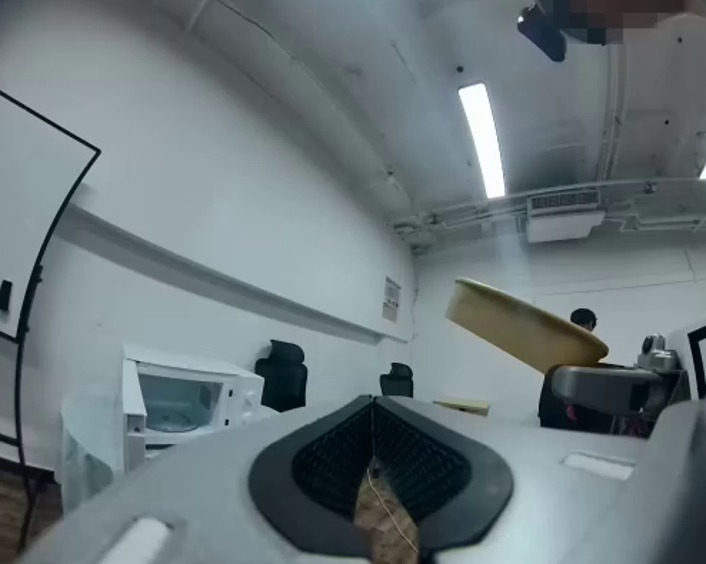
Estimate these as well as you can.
Which is farther out, the spot at column 522, row 417 or the spot at column 456, row 250?
[A] the spot at column 522, row 417 [B] the spot at column 456, row 250
-> [B]
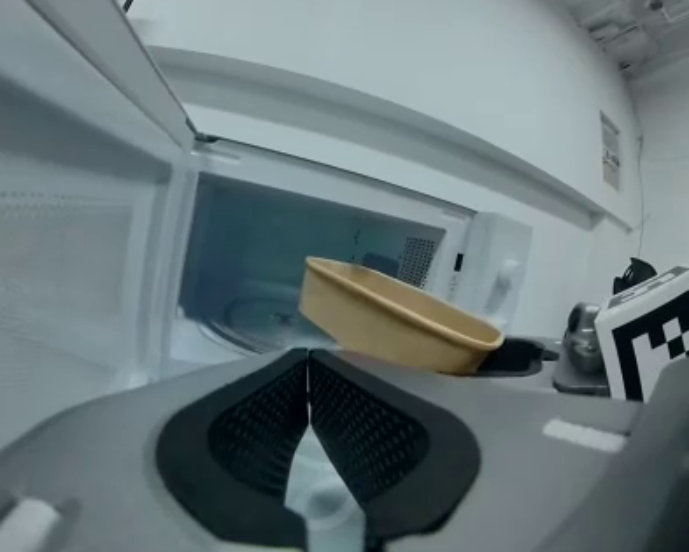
Which is farther out, the spot at column 142, row 13 or the spot at column 454, row 84?
[A] the spot at column 454, row 84 [B] the spot at column 142, row 13
-> [A]
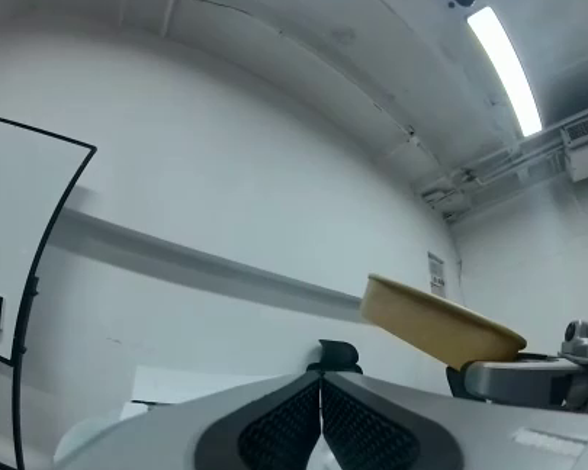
Which is farther out, the spot at column 463, row 155 or the spot at column 375, row 80?
[A] the spot at column 463, row 155 [B] the spot at column 375, row 80
-> [A]
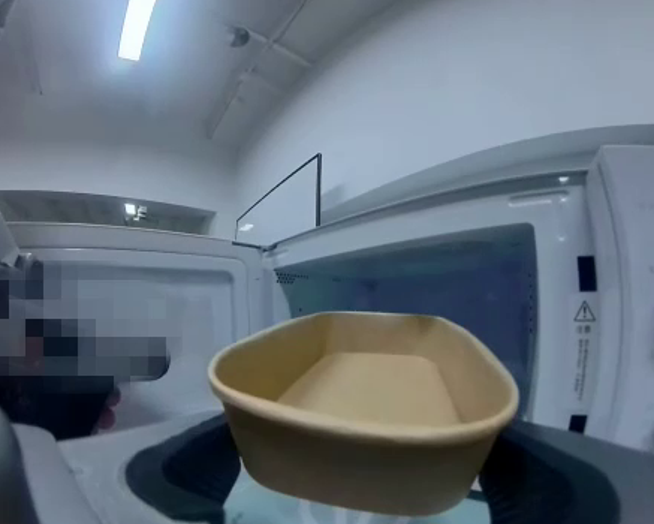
Which is farther out, the spot at column 328, row 95 or the spot at column 407, row 135?
[A] the spot at column 328, row 95 [B] the spot at column 407, row 135
-> [A]
